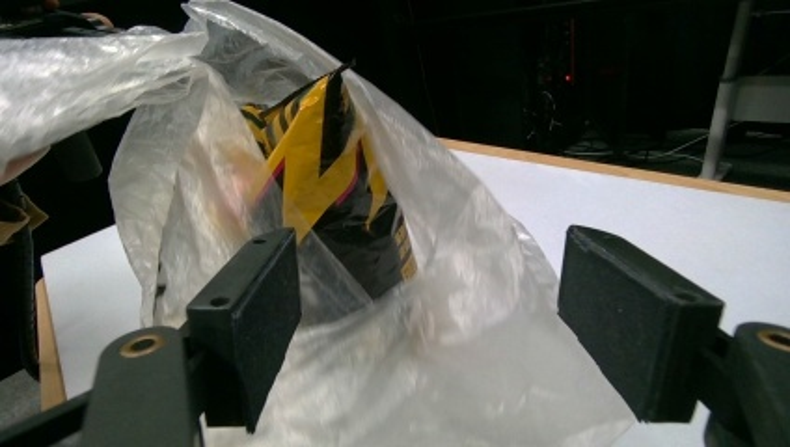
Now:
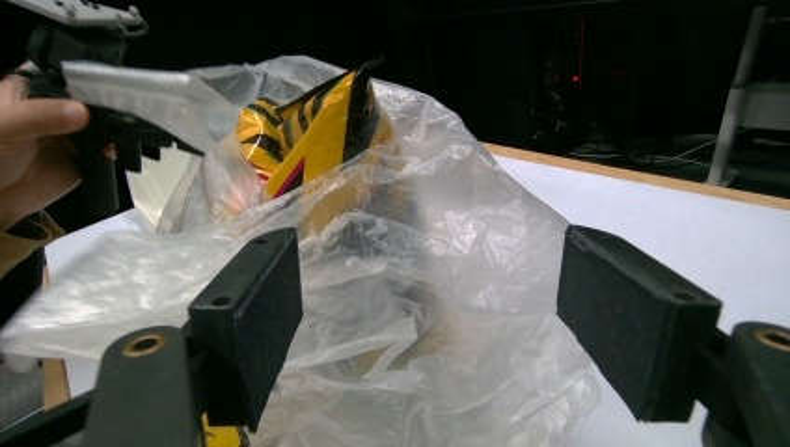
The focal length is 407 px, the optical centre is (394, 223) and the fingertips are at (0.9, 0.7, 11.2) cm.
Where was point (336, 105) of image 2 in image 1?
[312, 107]
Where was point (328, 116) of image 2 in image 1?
[305, 118]
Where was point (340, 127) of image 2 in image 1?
[317, 128]
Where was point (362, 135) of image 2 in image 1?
[338, 135]
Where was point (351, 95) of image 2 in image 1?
[326, 98]
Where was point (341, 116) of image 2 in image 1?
[318, 118]
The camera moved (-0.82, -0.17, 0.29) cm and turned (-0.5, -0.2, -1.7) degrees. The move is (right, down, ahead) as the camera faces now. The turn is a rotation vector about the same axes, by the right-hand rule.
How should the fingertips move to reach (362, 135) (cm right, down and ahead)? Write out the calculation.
In image 1: (338, 135)
Lens distortion: small
Corrected for the turn = (338, 135) rotated by (0.5, 0.2, 1.7) degrees = (342, 130)
Shift in x = 342 - 362 = -20 px
Pixels from centre = 342 - 394 = -52 px
Depth = (focal length * move right - pixels from centre * move ahead) / shift = (407 * (-0.82) - (-52) * 0.29) / (-20) = (-333.74 - (-15.08)) / (-20) = -318.66 / (-20) = 15.9 cm
Right of the camera = (x - centre x) * depth / focal length = (362 - 394) * 15.9 / 407 = -1.3 cm
Down from the camera = (y - centre y) * depth / focal length = (135 - 223) * 15.9 / 407 = -3.4 cm
From the fingertips = (right, down, depth) - fingertips = (-1.3, -3.4, 15.9) - (0.9, 0.7, 11.2) = (-2.2, -4.1, 4.7) cm
Between the fingers? no
